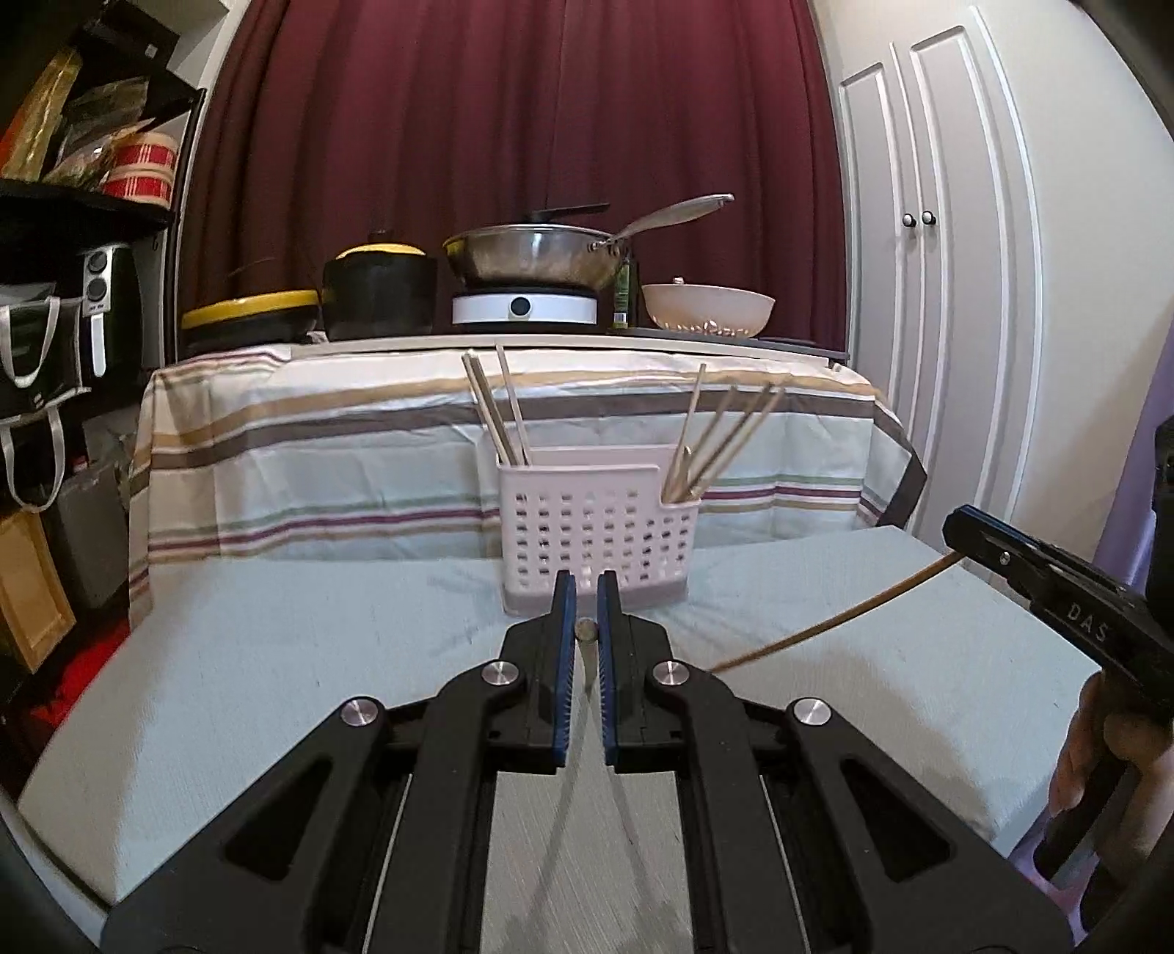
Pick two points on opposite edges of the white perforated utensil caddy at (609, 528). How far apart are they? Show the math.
True size ≈ 17.8 cm
Edges: (502, 532), (695, 525)
Size in the image = √((695 - 502)² + (532 - 525)²) = 193 px
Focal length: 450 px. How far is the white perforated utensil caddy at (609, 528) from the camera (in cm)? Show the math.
Distance = focal length × true size / size in the image = 450 × 17.8 / 193 = 41.5 cm
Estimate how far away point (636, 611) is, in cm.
41.8
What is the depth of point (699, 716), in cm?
6.8
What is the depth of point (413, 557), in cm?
59.4
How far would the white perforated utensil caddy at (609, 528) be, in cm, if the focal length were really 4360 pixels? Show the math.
Distance = focal length × true size / size in the image = 4360 × 17.8 / 193 = 402.1 cm
